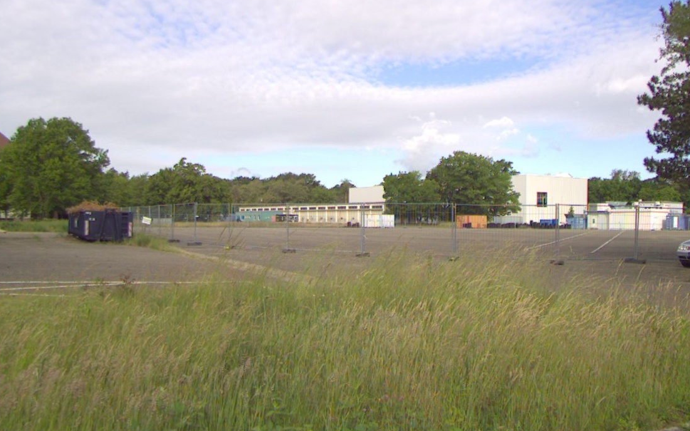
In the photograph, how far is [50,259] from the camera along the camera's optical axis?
56.6 ft

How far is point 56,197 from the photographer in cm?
7246

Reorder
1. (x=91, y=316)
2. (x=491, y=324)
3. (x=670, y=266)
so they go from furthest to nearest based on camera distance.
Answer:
(x=670, y=266) → (x=91, y=316) → (x=491, y=324)

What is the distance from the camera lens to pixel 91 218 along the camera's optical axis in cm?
3066

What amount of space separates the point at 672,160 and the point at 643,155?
1.17 meters

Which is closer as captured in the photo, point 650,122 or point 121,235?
point 650,122

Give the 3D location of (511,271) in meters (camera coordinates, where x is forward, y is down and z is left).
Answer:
(7.48, 0.65, -1.98)

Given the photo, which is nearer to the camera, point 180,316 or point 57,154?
point 180,316

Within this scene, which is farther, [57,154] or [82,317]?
[57,154]

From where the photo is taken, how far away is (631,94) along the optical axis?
85.8 feet

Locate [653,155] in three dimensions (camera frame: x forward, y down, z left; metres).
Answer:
(25.23, -2.29, -12.25)

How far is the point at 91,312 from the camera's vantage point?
6.49 m

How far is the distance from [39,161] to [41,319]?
243 ft

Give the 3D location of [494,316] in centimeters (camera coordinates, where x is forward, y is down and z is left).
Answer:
(562, 87, -134)

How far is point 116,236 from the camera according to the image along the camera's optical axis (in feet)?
102

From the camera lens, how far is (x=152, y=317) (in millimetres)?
6135

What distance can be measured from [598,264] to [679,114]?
8097mm

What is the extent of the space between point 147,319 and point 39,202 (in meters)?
72.7

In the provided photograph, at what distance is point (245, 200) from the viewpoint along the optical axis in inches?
1066

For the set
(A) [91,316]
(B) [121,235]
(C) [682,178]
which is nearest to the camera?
(A) [91,316]

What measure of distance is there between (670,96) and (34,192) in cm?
6749

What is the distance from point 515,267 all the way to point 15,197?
7660cm

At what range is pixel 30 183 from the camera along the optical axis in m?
71.6
